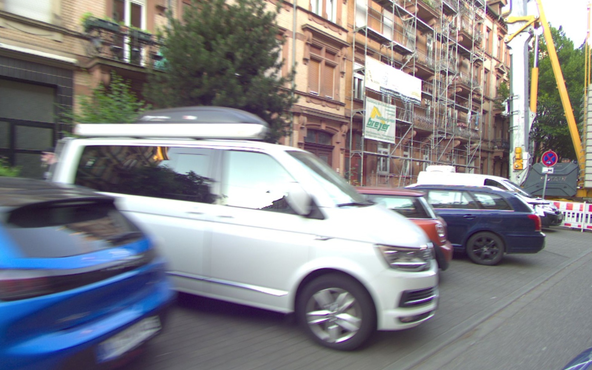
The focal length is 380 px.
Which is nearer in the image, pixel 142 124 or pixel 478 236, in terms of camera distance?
pixel 142 124

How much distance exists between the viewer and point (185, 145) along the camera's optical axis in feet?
13.6

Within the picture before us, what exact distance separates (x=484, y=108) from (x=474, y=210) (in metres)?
29.2

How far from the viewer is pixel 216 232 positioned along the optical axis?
383 cm

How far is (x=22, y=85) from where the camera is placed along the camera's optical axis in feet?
31.4

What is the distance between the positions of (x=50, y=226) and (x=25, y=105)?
9630mm

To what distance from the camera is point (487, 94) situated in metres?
33.5

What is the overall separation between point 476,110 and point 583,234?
1870cm

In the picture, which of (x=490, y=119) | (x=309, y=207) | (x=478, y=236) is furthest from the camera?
(x=490, y=119)

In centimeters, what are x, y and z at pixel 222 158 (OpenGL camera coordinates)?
(-78, 27, -390)

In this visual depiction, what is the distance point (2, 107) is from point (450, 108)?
2689 cm

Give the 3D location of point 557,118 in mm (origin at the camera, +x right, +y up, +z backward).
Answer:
(20053, 4959, -30770)

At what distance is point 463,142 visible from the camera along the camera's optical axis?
29996mm

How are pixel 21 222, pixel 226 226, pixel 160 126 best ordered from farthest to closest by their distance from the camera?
pixel 160 126, pixel 226 226, pixel 21 222

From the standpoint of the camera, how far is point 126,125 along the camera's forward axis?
4385mm

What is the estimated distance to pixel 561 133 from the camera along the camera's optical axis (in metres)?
30.3

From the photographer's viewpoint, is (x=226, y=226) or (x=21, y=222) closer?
(x=21, y=222)

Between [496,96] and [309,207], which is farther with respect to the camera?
[496,96]

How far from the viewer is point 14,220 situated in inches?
82.4

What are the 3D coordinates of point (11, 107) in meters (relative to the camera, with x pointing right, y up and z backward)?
(-7.53, 1.98, -9.39)

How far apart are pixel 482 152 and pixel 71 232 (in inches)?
1393

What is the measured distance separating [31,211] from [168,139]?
2.13m

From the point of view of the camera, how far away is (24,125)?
31.6ft
